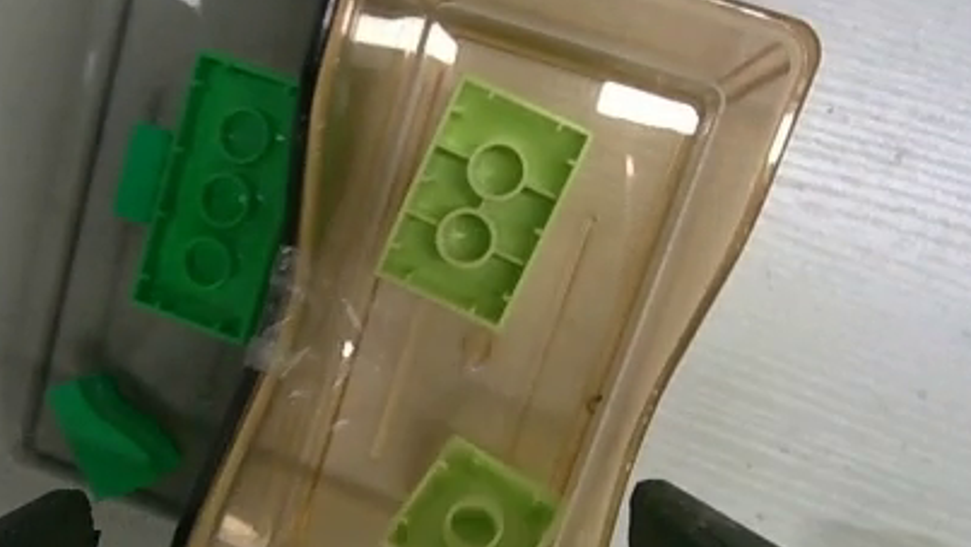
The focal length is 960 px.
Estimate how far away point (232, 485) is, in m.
0.196
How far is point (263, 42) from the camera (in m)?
0.232
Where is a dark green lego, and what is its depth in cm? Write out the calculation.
Pixel: (220, 208)
Edges: (174, 317), (236, 62)
Size in the image = sqrt((236 - 174)**2 + (317 - 62)**2) = 262 px
True size ~ 6.3 cm
Depth = focal length * true size / size in the image = 960 * 6.3 / 262 = 23.1 cm
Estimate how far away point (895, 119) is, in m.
0.211
